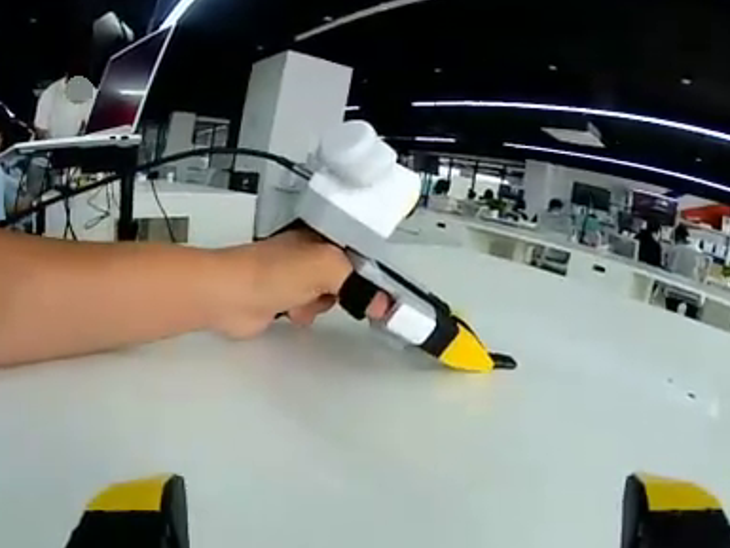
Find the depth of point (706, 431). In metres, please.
0.21 m
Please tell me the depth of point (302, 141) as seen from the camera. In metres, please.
4.72 m
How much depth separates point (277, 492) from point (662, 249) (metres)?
2.65 m
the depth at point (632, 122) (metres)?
3.78 m
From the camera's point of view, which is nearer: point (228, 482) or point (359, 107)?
point (228, 482)
